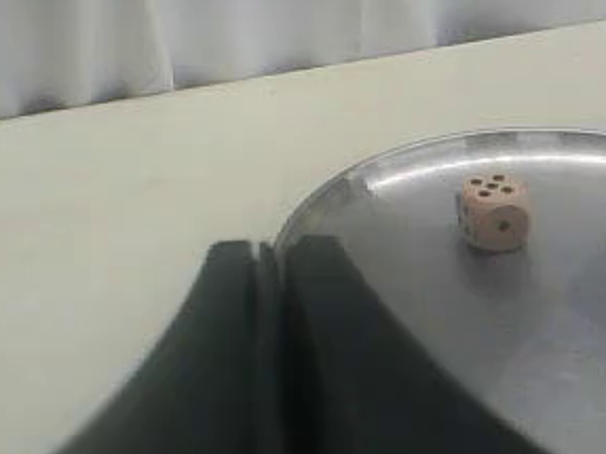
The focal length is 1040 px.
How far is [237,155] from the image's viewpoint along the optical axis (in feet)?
2.00

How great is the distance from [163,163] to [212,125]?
0.05m

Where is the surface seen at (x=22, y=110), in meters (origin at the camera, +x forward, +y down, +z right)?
(0.686, -0.077, -0.188)

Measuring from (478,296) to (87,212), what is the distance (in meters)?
0.22

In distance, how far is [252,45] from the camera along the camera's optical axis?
0.70 metres

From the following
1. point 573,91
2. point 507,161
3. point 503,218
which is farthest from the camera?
point 573,91

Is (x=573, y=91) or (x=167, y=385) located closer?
(x=167, y=385)

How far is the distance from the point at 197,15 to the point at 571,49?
253 mm

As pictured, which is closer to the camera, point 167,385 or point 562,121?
point 167,385

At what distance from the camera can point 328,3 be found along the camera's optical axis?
691 millimetres

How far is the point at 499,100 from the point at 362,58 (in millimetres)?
114

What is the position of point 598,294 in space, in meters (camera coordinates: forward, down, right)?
(0.460, 0.028, 0.127)

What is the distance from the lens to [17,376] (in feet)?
1.49

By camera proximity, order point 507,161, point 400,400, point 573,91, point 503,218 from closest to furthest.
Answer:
point 400,400, point 503,218, point 507,161, point 573,91

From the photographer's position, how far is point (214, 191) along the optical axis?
1.889 feet

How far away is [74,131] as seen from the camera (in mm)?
655

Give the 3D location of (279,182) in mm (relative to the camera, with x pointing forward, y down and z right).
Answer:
(577, -24, -13)

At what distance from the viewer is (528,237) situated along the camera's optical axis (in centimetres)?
49.7

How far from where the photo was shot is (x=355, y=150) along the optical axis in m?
0.60

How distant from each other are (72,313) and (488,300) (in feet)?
0.62

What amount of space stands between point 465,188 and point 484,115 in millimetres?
143

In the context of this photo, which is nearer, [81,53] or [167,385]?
[167,385]

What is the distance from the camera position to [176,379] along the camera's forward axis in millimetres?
86
